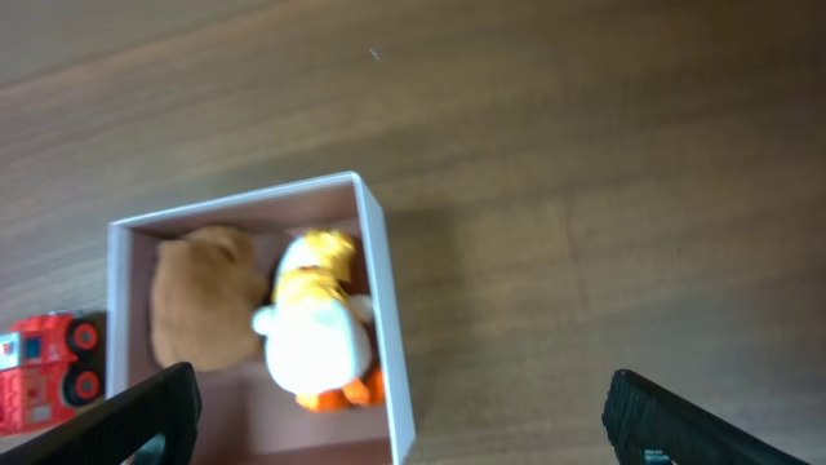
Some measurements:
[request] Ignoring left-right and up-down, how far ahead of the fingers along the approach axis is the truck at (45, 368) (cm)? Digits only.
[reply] 18.6
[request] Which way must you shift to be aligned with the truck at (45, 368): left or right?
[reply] left
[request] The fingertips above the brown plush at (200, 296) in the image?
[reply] no
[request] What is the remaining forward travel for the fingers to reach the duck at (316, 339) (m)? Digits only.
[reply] 0.161
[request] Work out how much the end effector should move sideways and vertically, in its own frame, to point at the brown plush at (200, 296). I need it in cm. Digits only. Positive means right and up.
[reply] (-14.5, -8.9)
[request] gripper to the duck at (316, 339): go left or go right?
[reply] left
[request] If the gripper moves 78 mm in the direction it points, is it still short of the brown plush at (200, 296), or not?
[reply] yes
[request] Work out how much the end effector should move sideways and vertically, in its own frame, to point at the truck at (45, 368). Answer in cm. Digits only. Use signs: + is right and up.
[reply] (-29.6, -17.0)
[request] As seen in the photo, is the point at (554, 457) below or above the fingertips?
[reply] below
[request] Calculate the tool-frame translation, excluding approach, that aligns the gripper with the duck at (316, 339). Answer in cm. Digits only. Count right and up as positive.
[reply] (-6.5, -11.8)
